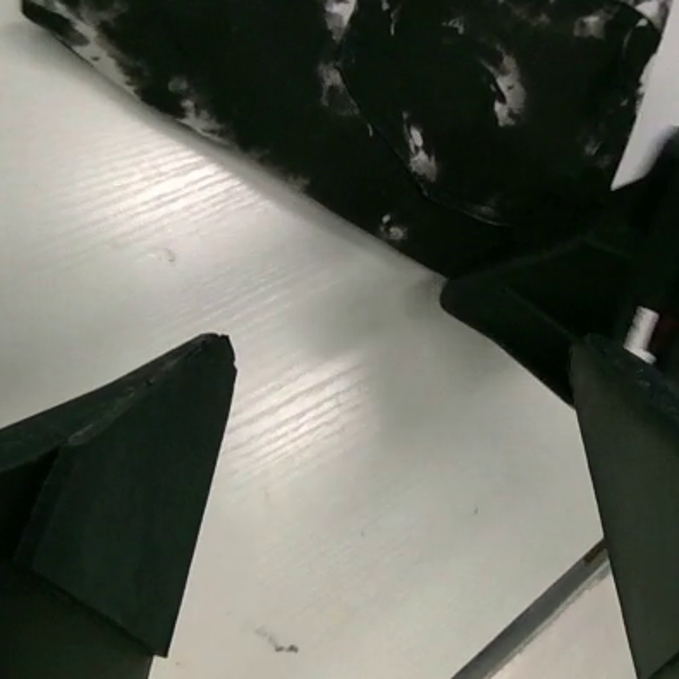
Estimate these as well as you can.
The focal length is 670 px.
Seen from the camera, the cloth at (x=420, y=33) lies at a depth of 0.325 meters.
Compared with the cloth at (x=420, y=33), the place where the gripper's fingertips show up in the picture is lower.
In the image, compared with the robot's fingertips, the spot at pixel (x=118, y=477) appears lower.
